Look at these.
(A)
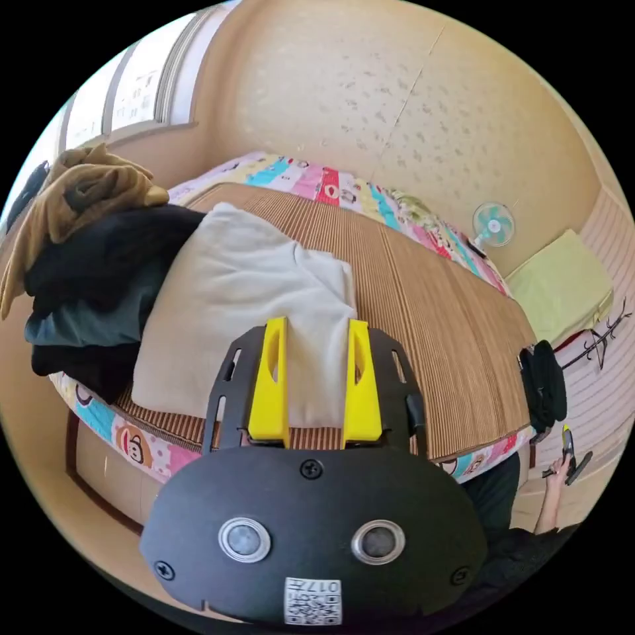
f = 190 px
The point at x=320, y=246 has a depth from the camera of 51.5 cm.
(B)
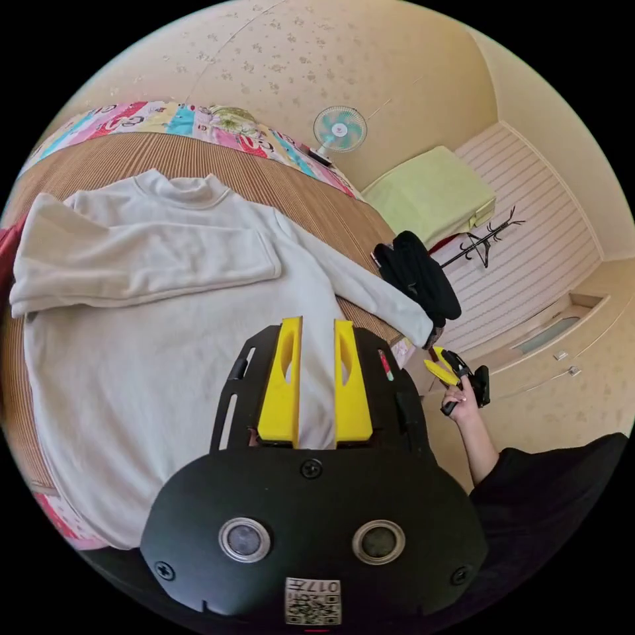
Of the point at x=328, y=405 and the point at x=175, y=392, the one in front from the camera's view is the point at x=175, y=392.
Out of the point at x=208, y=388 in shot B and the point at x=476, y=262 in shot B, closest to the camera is the point at x=208, y=388 in shot B.
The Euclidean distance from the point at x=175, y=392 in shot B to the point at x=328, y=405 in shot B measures 18.6 cm.
